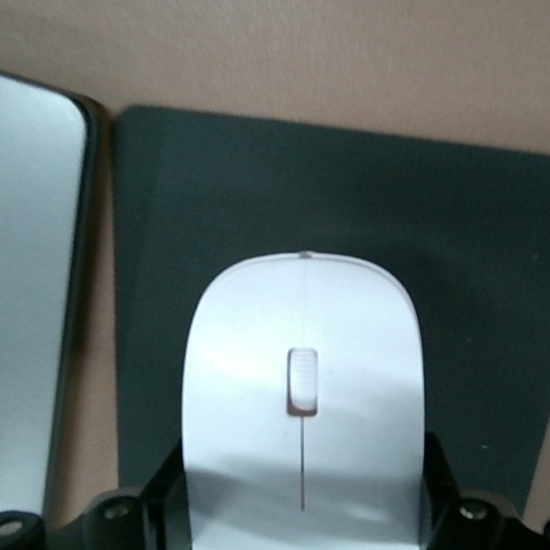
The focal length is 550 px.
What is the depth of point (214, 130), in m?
0.18
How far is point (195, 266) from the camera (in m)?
0.19
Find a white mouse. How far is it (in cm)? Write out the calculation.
Pixel: (303, 378)
Opposite edges: (183, 428), (423, 428)
Apparent span = 423 - 183 = 240 px
True span ~ 5.8 cm
Depth = focal length * true span / apparent span = 550 * 5.8 / 240 = 13.3 cm
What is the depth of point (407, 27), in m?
0.16
